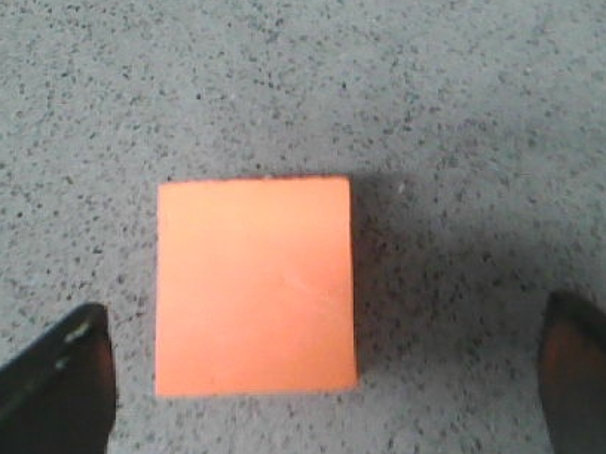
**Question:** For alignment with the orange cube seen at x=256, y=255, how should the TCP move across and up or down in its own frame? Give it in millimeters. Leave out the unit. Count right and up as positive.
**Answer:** [-25, -36]

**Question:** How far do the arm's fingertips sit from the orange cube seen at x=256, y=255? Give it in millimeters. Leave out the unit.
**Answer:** 107

